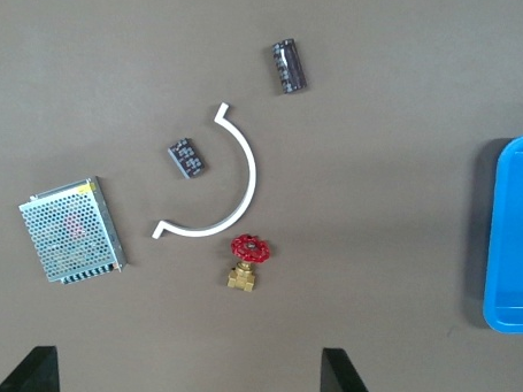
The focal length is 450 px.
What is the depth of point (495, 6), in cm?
54.8
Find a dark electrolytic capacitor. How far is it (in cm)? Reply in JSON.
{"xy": [284, 50], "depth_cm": 54.5}
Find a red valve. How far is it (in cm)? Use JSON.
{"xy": [248, 247], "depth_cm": 58.0}
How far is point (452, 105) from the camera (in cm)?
57.1
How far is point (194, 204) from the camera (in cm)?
60.6
